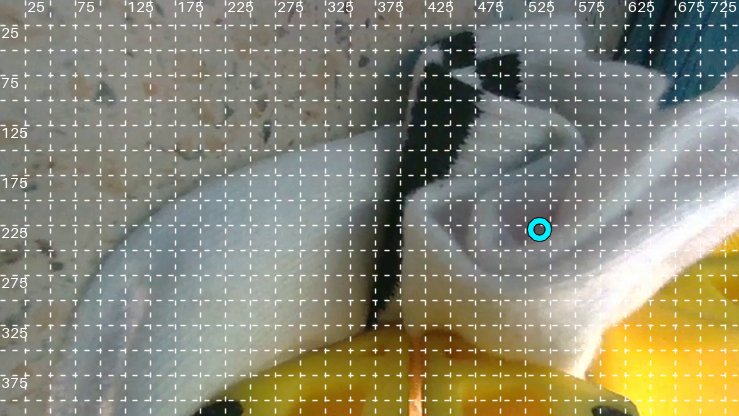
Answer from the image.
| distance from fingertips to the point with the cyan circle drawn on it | 4 centimetres |
